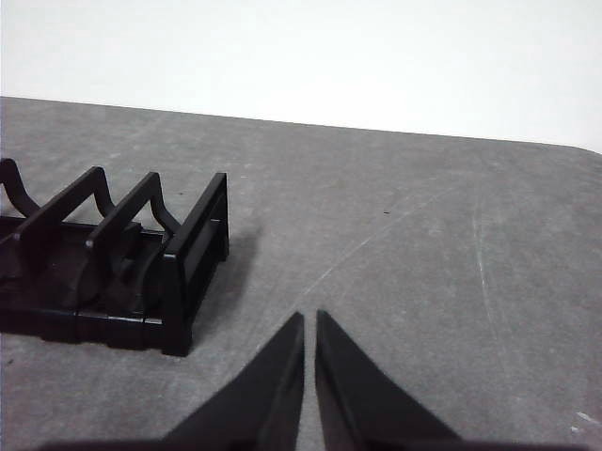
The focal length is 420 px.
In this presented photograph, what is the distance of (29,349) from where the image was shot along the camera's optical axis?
271 millimetres

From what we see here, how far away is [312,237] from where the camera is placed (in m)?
0.412

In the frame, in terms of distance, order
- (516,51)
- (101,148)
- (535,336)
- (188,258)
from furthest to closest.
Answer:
1. (516,51)
2. (101,148)
3. (535,336)
4. (188,258)

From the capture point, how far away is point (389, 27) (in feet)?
2.087

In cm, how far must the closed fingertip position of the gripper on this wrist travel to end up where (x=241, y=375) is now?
4.0

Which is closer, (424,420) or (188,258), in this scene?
(424,420)

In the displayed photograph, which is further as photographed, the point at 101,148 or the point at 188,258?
the point at 101,148

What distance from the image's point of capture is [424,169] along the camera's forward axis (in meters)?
0.583

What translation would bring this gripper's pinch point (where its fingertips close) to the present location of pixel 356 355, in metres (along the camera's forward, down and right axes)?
(-0.030, -0.001, 0.010)

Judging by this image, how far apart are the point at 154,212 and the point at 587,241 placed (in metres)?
0.427

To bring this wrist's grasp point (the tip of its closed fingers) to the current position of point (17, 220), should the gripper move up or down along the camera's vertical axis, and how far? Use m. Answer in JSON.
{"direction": "up", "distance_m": 0.033}

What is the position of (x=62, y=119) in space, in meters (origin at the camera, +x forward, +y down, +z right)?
(0.643, -0.158, -0.371)

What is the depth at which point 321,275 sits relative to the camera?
359 millimetres

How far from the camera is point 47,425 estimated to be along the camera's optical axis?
22.7 centimetres

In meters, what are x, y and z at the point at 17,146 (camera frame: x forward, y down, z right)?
(0.547, -0.101, -0.374)

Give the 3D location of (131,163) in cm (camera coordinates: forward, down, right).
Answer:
(52.5, -7.5, -21.9)

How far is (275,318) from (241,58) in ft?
1.618

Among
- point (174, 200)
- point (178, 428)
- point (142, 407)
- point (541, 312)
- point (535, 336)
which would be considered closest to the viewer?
point (178, 428)

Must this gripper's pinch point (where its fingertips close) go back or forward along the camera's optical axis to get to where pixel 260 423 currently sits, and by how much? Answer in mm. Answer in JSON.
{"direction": "back", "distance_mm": 53}

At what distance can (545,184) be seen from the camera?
0.568m

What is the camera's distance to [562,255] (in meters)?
0.417

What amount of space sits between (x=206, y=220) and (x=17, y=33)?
2.004 ft

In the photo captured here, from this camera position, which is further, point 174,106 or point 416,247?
point 174,106

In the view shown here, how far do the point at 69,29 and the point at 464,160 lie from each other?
2.090 ft

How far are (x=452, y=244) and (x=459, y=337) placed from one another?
13.2 cm

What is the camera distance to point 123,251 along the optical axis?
337mm

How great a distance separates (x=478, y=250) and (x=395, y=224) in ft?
0.277
